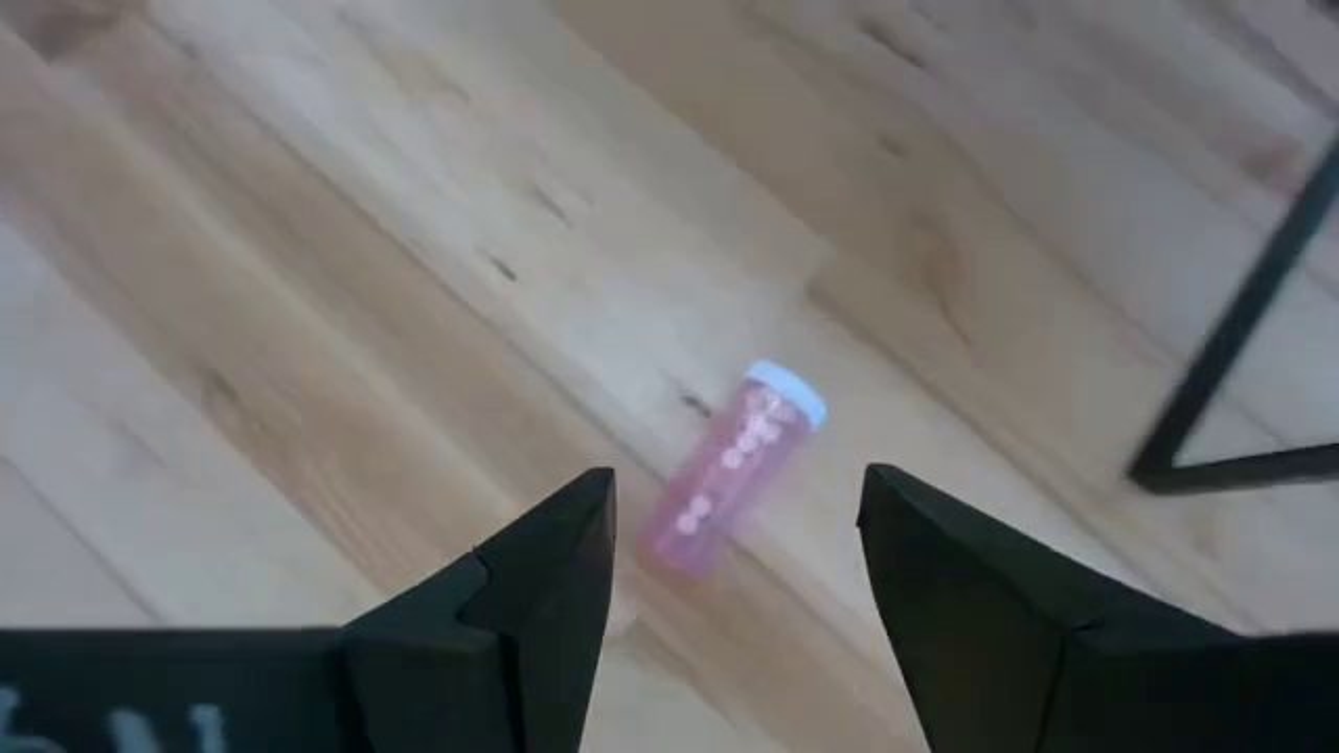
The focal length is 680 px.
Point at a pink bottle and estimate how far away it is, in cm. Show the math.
Pixel: (731, 465)
Edge pixels: (655, 563), (800, 376)
Apparent size = √((800 - 655)² + (563 - 376)²) = 237 px
Physical size ≈ 7.3 cm
Distance = focal length × physical size / apparent size = 680 × 7.3 / 237 = 20.9 cm
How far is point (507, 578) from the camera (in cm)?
6.8
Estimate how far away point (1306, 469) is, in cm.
22.1
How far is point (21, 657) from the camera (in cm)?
3.5
